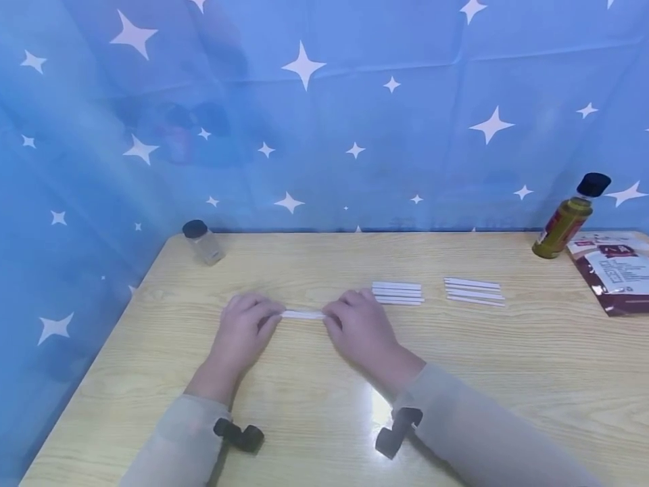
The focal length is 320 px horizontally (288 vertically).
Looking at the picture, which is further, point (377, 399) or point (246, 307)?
point (246, 307)

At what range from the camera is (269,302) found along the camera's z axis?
21.53 inches

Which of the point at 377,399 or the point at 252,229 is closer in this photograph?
the point at 377,399

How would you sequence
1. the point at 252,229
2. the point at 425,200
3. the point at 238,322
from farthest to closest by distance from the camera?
the point at 252,229 > the point at 425,200 > the point at 238,322

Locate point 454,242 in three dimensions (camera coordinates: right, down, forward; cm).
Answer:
(26.0, -0.2, 63.5)

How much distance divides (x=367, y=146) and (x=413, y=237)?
23.8cm

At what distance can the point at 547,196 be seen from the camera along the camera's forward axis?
0.569 metres

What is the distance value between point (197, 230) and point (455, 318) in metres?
0.494

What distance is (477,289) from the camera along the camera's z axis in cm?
55.6

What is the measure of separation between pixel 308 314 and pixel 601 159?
0.563m

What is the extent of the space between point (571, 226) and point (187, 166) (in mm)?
700

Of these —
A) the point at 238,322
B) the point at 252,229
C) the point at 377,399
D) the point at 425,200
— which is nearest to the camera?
the point at 377,399

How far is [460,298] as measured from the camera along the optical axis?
549 millimetres

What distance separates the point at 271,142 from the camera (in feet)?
1.816

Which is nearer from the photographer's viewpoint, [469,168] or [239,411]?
[239,411]

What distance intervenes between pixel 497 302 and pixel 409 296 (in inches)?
5.67

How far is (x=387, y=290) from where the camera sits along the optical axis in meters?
0.569

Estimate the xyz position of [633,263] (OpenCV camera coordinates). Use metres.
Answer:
(0.529, 0.037, 0.540)

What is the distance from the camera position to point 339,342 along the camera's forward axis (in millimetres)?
490

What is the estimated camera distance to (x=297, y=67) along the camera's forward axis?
17.50 inches

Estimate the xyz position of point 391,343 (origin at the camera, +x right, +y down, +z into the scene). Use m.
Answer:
(0.097, 0.160, 0.459)

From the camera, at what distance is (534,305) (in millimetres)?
526

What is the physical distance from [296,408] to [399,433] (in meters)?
0.147
